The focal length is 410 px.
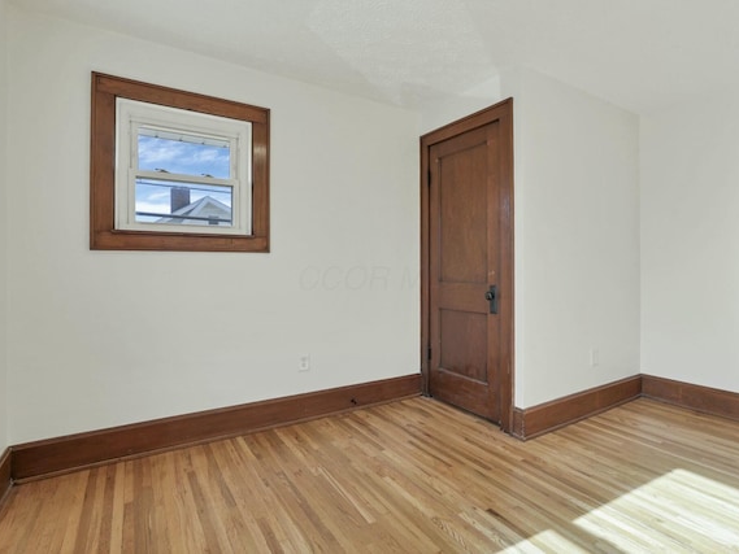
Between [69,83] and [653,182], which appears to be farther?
[653,182]

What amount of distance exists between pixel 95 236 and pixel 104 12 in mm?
1223

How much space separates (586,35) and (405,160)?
1.61 metres

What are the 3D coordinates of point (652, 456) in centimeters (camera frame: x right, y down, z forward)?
(172, 108, 241)

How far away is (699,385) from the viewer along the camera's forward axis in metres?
3.22

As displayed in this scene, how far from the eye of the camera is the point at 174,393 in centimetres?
263

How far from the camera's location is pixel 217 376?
9.07 ft

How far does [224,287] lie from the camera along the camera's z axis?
279cm

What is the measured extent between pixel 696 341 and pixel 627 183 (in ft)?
4.72

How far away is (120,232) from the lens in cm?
245

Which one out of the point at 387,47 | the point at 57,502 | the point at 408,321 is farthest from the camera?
the point at 408,321

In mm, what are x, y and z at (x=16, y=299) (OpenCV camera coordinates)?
(-1878, 117, 2216)

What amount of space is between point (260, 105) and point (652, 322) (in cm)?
373

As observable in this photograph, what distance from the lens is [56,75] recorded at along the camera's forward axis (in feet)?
7.56

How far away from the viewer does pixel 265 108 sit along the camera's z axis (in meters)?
2.92

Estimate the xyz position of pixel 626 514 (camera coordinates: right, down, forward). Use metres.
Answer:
(1.19, 1.10, 1.84)

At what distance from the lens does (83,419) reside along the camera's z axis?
237cm

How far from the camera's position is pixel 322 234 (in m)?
3.17

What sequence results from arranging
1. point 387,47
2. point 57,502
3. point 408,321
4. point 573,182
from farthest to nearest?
point 408,321, point 573,182, point 387,47, point 57,502

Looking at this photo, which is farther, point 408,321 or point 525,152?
point 408,321

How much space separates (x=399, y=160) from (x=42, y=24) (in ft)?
8.05

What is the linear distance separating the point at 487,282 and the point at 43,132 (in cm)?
290

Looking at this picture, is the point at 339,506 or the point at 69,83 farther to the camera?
the point at 69,83
